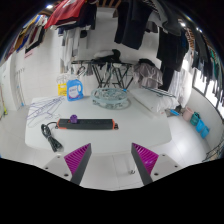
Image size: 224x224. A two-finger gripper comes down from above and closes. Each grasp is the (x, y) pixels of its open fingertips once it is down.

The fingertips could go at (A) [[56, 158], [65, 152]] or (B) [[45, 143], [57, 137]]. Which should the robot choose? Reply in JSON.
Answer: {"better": "B", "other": "misses"}

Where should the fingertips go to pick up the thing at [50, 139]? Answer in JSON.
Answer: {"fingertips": [[47, 143], [55, 137]]}

